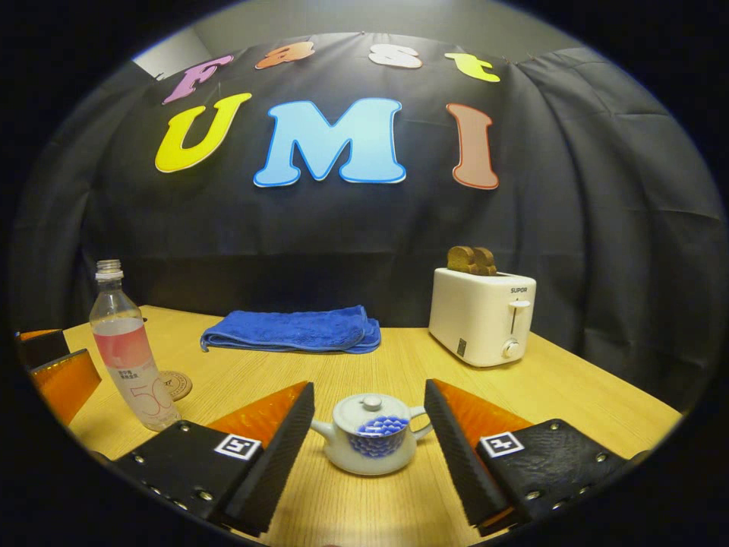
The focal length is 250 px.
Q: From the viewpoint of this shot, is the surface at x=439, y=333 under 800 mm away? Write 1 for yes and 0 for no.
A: 1
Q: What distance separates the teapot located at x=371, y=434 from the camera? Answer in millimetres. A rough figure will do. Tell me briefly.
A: About 129 mm.
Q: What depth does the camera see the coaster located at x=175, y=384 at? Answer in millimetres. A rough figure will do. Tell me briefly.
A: Roughly 219 mm from the viewpoint.
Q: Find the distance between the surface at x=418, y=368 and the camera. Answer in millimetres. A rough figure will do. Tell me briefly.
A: Looks like 359 mm.
